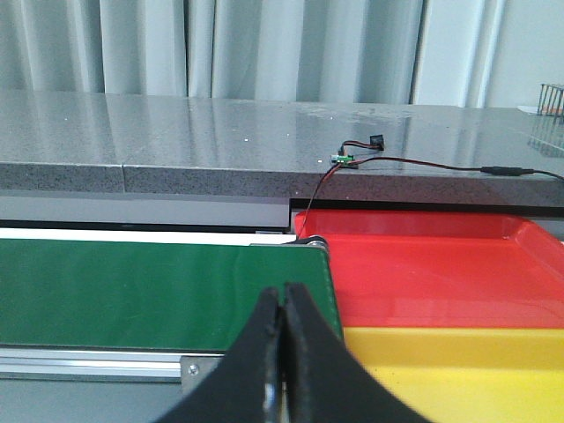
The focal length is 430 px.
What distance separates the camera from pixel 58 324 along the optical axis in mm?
309

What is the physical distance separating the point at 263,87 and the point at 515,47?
0.667 metres

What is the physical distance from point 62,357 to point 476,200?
51.0cm

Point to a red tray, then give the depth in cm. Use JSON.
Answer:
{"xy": [431, 272], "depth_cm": 52.0}

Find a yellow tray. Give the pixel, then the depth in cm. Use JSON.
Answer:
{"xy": [466, 370], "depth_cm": 36.9}

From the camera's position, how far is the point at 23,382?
301 mm

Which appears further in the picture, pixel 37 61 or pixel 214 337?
pixel 37 61

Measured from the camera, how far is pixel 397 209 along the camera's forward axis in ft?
1.979

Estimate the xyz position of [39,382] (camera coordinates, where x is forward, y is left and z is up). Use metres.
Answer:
(0.301, 0.165, -0.124)

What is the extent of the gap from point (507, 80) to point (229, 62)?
0.745 meters

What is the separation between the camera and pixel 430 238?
60.3 centimetres

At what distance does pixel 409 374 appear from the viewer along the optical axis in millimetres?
363

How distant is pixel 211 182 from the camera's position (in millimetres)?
573

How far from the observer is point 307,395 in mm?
68

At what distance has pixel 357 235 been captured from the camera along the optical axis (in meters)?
0.601

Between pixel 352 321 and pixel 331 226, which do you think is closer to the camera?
pixel 352 321

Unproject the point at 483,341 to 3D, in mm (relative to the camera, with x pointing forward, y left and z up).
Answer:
(369, -172, -118)

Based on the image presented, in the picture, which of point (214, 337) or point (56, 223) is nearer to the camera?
point (214, 337)

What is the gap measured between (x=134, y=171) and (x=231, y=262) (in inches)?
9.57
